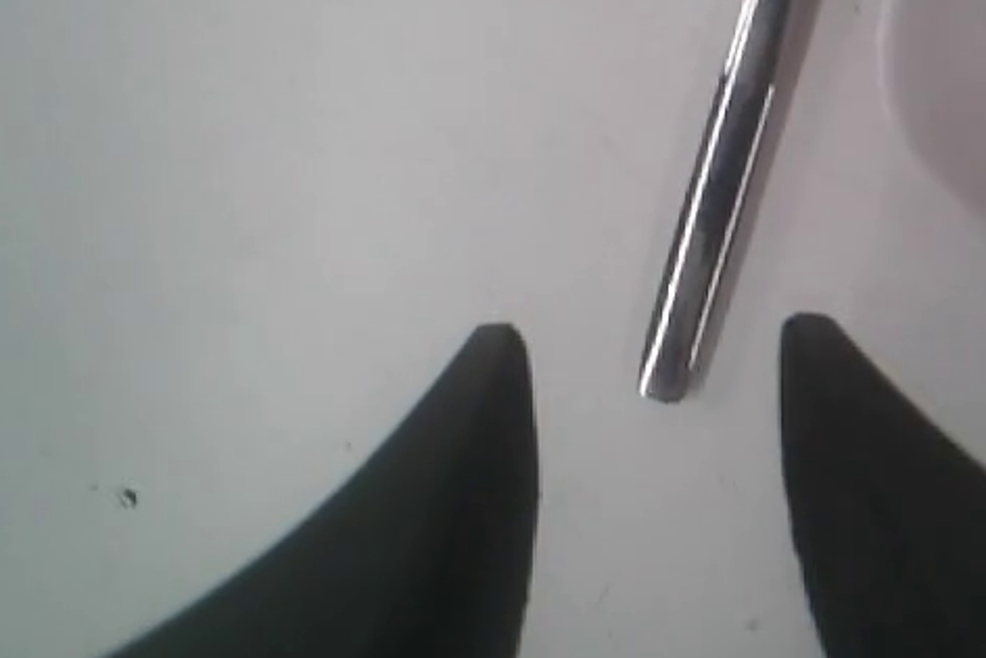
Which side of the photo is the slim steel knife at <750, 124> on, left or right? Answer: right
Before grasping, the arm should get the slim steel knife at <750, 124> into the image centre. Should the camera yaw left or right? Answer: right
